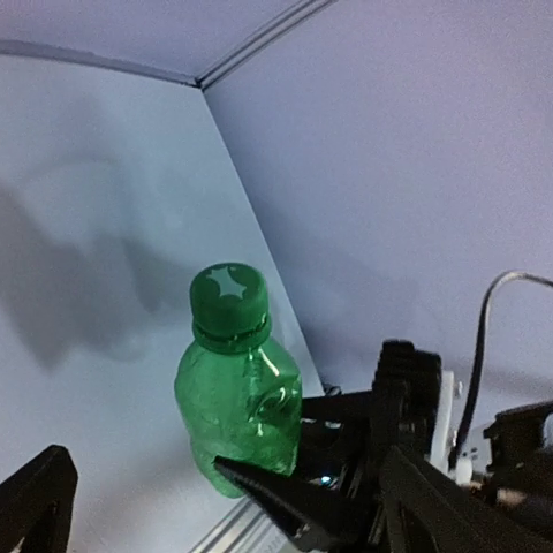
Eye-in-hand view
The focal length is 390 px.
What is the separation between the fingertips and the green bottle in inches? Approximately 2.6 in.
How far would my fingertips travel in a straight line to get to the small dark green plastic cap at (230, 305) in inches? Approximately 2.6 in.
